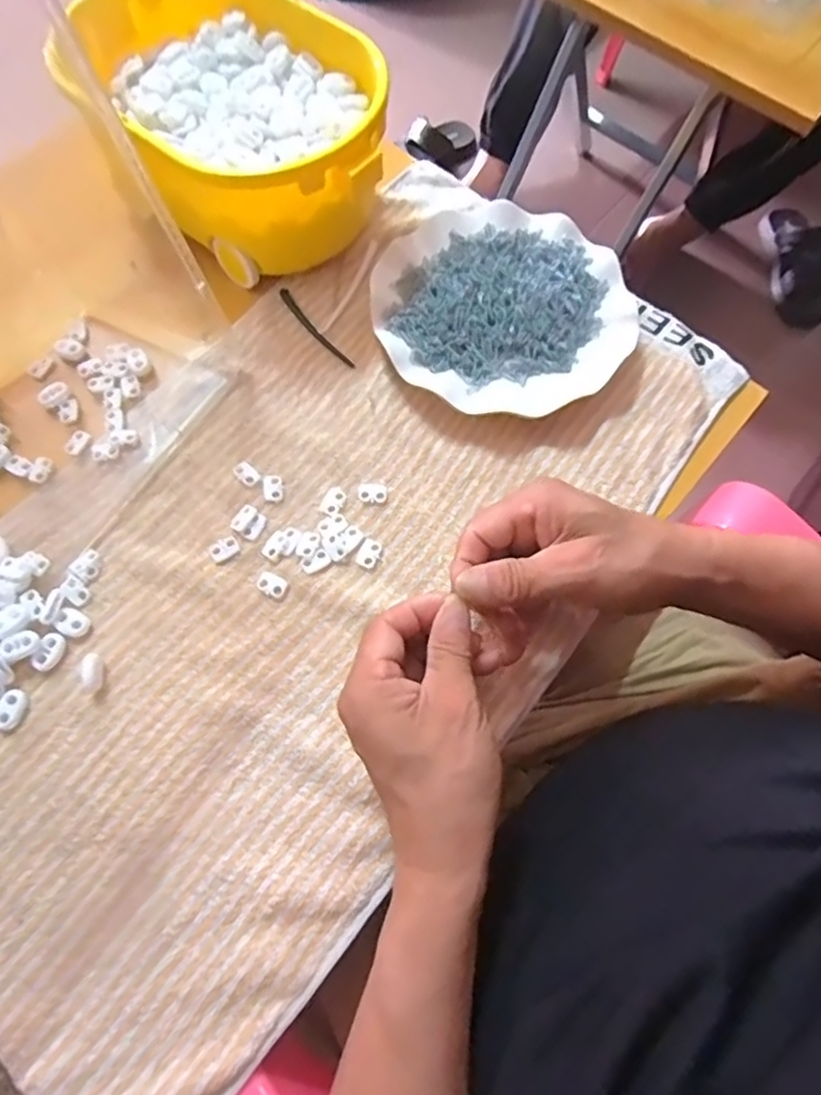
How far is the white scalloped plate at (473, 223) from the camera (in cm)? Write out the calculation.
Endpoints: (370, 311), (637, 311)
Actual span ≈ 19.6 cm
Span in the image = 637 − 370 = 267 px
Focal length ≈ 620 px
Depth = focal length × actual span / span in the image = 620 × 19.6 / 267 = 45.5 cm
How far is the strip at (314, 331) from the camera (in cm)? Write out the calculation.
Endpoints: (280, 289), (351, 369)
Actual span ≈ 7.9 cm
Span in the image = √((351 − 280)² + (369 − 289)²) = 107 px
Depth = focal length × actual span / span in the image = 620 × 7.9 / 107 = 45.8 cm
